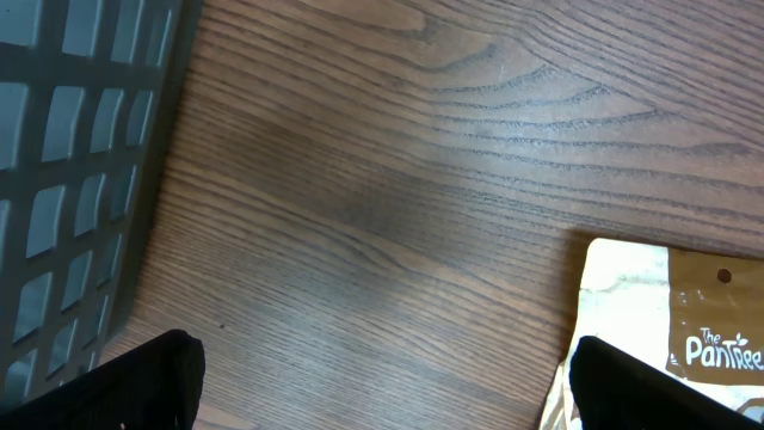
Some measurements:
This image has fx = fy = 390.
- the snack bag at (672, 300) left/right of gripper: right
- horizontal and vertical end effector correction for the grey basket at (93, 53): left by 3.9 inches, then up by 2.5 inches
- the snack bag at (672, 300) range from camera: 7.8 inches
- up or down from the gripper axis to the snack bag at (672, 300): down
